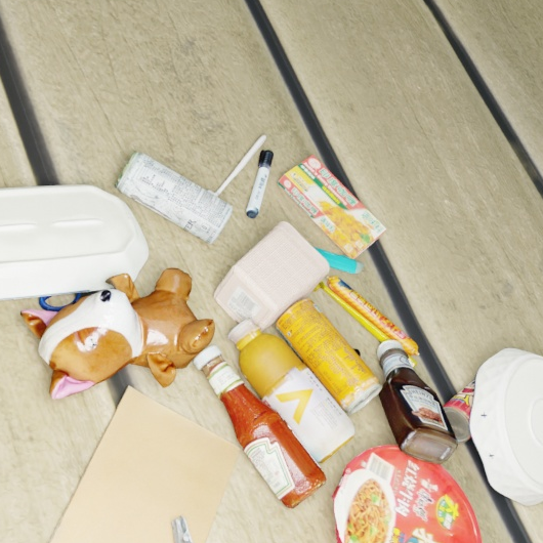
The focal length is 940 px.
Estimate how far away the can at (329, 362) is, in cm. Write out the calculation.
Opposite edges: (289, 307), (369, 402)
True size ≈ 15.2 cm
Apparent size = √((369 - 289)² + (402 - 307)²) = 124 px
Depth = focal length · true size / apparent size = 940 · 15.2 / 124 = 115.2 cm
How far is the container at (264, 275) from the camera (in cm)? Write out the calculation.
Opposite edges: (230, 318), (310, 243)
True size ≈ 13.8 cm
Apparent size = √((310 - 230)² + (318 - 243)²) = 110 px
Depth = focal length · true size / apparent size = 940 · 13.8 / 110 = 117.9 cm
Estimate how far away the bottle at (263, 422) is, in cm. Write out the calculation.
Opposite edges: (198, 353), (310, 496)
True size ≈ 20.8 cm
Apparent size = √((310 - 198)² + (496 - 353)²) = 182 px
Depth = focal length · true size / apparent size = 940 · 20.8 / 182 = 107.4 cm
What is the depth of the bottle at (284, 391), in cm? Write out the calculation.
Opposite edges: (235, 326), (340, 448)
True size ≈ 19.1 cm
Apparent size = √((340 - 235)² + (448 - 326)²) = 161 px
Depth = focal length · true size / apparent size = 940 · 19.1 / 161 = 111.5 cm
